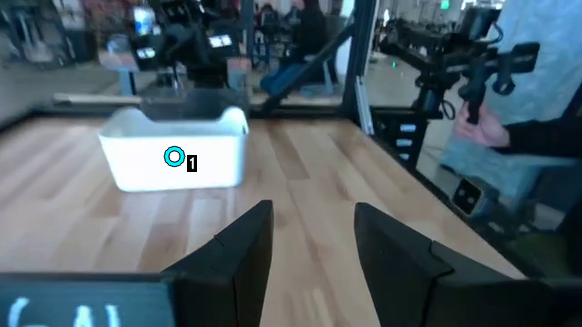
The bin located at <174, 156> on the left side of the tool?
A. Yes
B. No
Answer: A. Yes
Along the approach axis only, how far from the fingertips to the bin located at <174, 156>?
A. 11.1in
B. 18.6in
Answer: A. 11.1in
